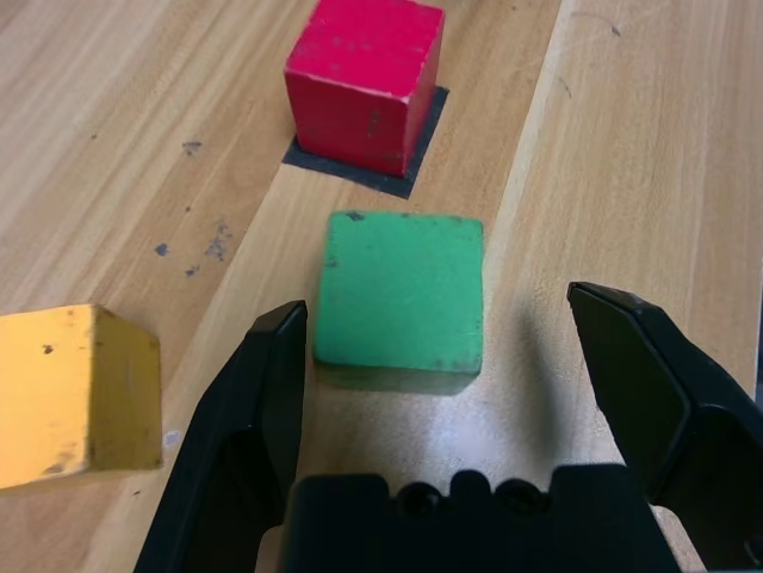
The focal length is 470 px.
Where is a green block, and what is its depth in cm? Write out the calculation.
Position in the image: (403, 288)
Edges: (316, 296), (483, 308)
Span in pixels = sqrt((483 - 316)**2 + (308 - 296)**2) = 167 px
Actual span ~ 4.1 cm
Depth = focal length * actual span / span in pixels = 470 * 4.1 / 167 = 11.5 cm
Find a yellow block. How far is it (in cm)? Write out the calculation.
Position in the image: (74, 392)
Edges: (81, 305), (81, 472)
Span in pixels = 472 - 305 = 167 px
Actual span ~ 3.9 cm
Depth = focal length * actual span / span in pixels = 470 * 3.9 / 167 = 11.0 cm
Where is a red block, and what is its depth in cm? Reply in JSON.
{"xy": [365, 81], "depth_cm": 13.9}
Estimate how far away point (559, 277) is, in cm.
15.9
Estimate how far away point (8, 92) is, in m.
0.185
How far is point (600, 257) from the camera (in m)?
0.162
